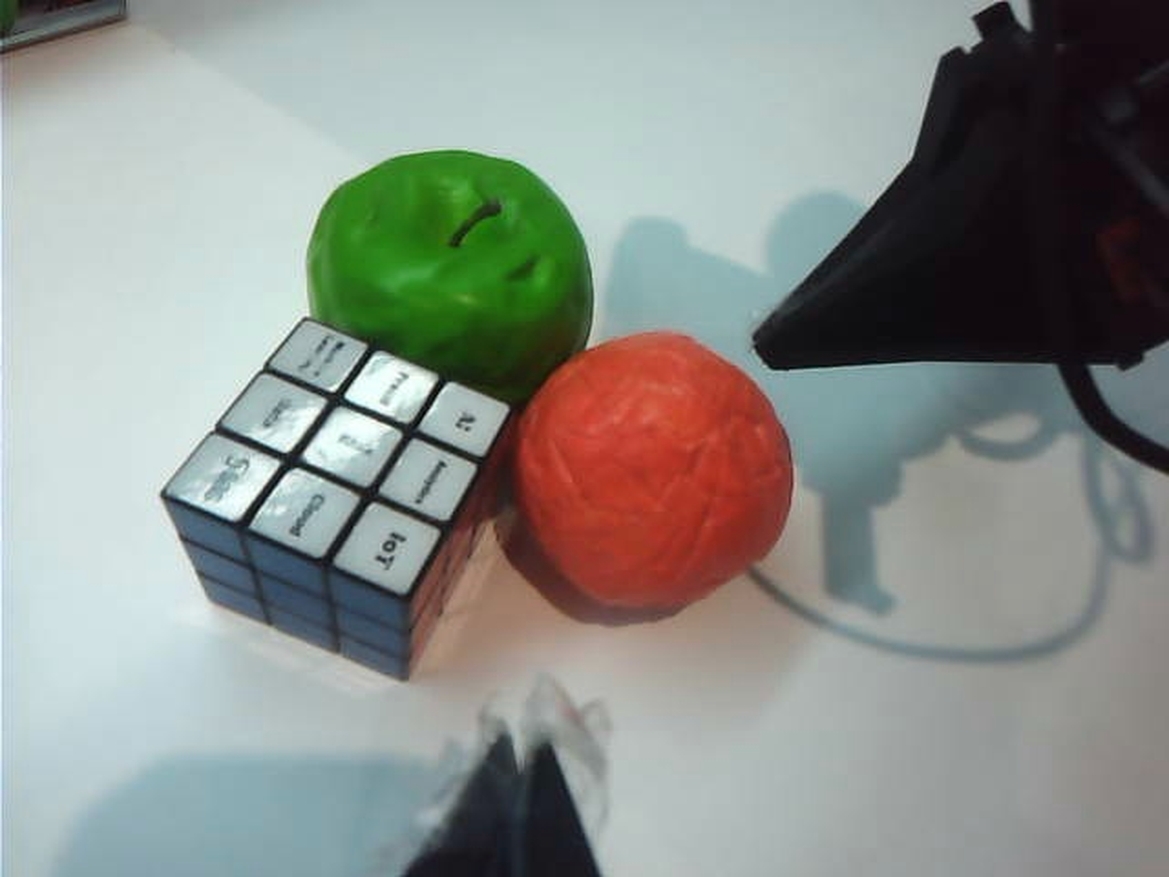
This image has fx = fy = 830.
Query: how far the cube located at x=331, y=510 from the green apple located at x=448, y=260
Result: Close to 6.9 cm.
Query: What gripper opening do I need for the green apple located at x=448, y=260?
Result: 7.5 cm
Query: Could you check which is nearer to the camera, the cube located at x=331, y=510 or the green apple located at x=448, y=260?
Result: Closer: the cube
